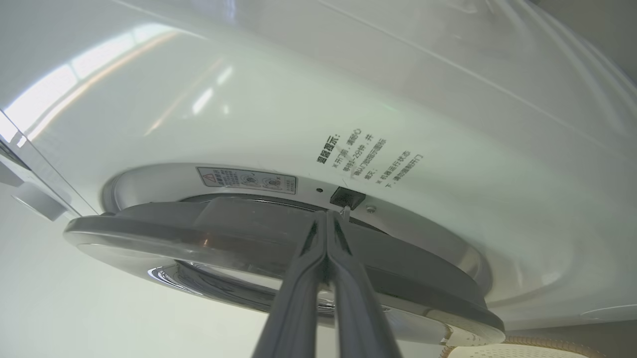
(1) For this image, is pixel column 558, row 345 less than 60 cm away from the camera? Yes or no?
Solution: Yes.
